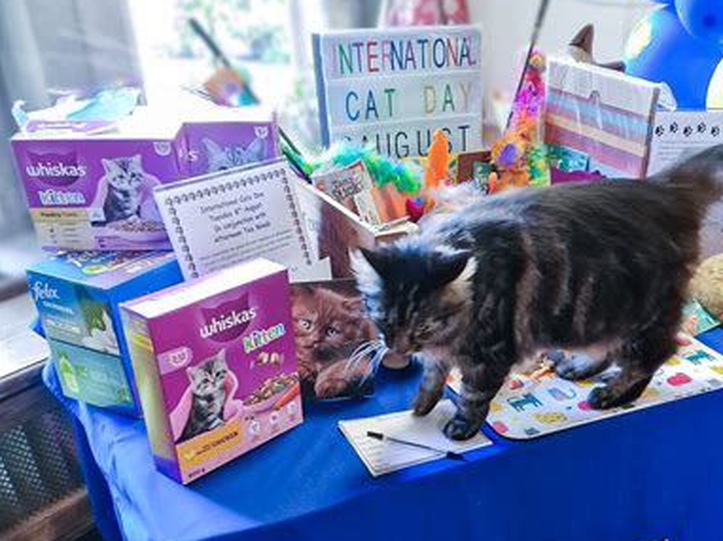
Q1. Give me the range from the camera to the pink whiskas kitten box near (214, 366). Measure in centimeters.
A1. 139 centimeters.

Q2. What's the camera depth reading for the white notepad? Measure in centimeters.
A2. 149 centimeters.

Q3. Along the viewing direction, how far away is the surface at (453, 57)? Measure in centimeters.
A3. 191 centimeters.

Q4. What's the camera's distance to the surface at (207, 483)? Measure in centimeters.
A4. 141 centimeters.

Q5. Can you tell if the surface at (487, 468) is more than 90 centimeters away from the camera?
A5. Yep.

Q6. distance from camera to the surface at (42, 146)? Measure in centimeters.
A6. 156 centimeters.

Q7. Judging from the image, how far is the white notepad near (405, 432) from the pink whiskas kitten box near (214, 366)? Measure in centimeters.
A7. 27 centimeters.

